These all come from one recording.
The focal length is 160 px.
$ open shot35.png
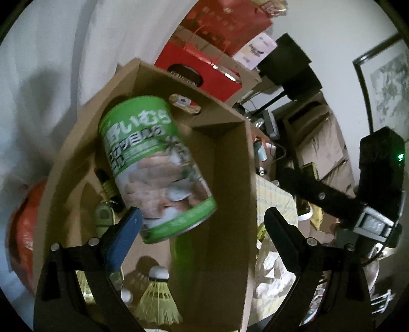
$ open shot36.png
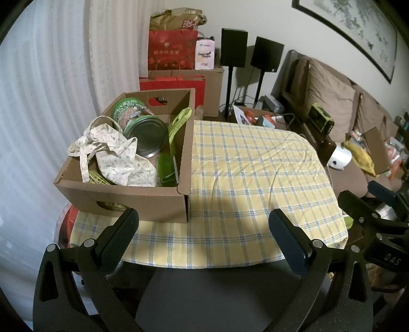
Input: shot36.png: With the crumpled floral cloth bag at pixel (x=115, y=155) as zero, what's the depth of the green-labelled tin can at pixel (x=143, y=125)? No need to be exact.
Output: Around 6 cm
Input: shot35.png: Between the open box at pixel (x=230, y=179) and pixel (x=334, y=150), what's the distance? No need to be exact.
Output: Around 113 cm
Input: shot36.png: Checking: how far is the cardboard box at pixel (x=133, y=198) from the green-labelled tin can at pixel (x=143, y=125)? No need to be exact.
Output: Around 16 cm
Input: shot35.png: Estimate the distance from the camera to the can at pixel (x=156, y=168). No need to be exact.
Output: Around 14 cm
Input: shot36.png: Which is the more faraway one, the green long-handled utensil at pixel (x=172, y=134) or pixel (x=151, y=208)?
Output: The green long-handled utensil at pixel (x=172, y=134)
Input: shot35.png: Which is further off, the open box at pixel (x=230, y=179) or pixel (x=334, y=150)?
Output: Pixel (x=334, y=150)
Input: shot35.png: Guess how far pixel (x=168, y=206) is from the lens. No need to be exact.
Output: Around 13 cm
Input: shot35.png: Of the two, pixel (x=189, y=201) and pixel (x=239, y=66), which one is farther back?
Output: Pixel (x=239, y=66)
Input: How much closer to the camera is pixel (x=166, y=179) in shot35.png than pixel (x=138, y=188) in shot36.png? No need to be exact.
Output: 5 cm
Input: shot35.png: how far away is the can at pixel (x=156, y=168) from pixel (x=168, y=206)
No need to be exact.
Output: Around 4 cm
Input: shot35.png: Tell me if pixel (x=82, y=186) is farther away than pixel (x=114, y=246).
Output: Yes
